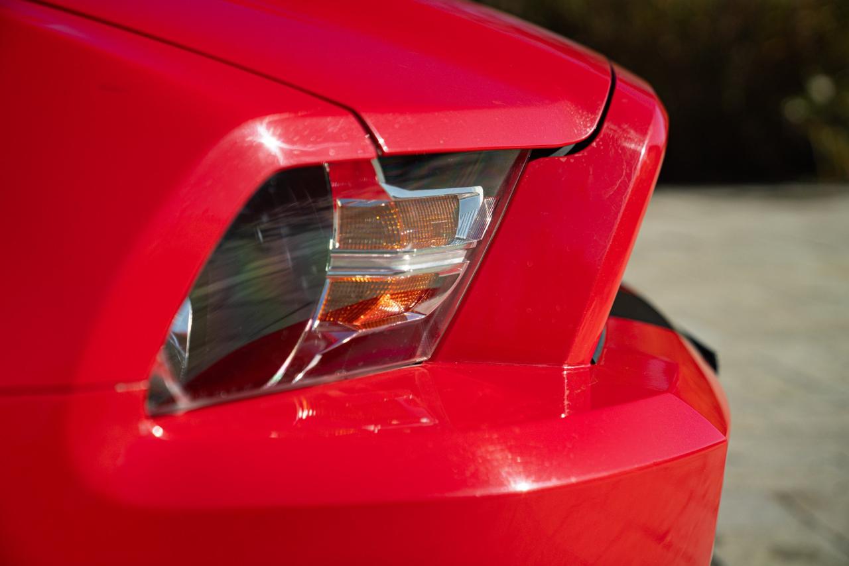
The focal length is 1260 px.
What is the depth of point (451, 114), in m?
1.04
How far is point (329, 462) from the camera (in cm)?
96.7
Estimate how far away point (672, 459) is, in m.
1.06
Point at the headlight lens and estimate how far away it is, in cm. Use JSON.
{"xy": [334, 275], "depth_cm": 104.0}
